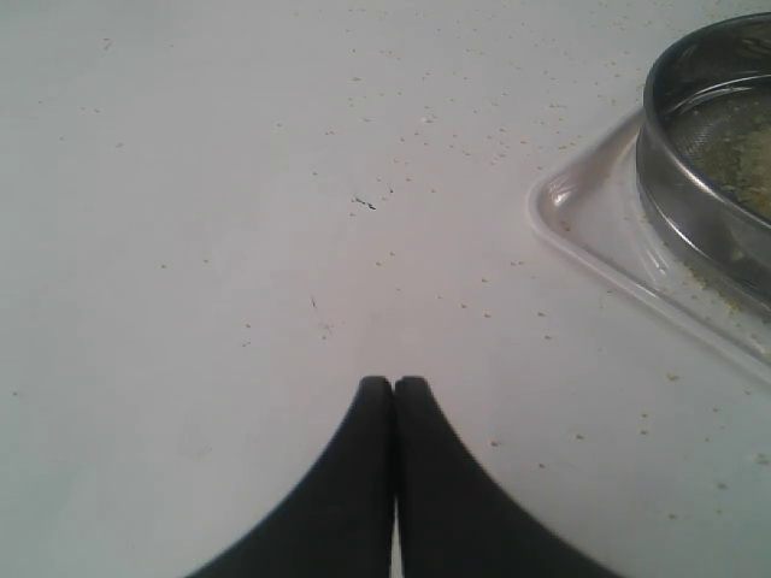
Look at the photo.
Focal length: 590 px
Q: If the gripper moves 30 centimeters in the direction it points, is it still short of the tray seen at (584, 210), or not?
A: No
Q: lateral delta fingertips to the sieve
A: 17.6 centimeters to the right
Q: Is the gripper going to be short of the sieve even after moving 40 centimeters in the direction it points?
A: No
Q: From the wrist camera, does the tray show up left or right of the gripper?
A: Right
Q: To aim the TCP right at the sieve, is that up or down in the image?
A: Up
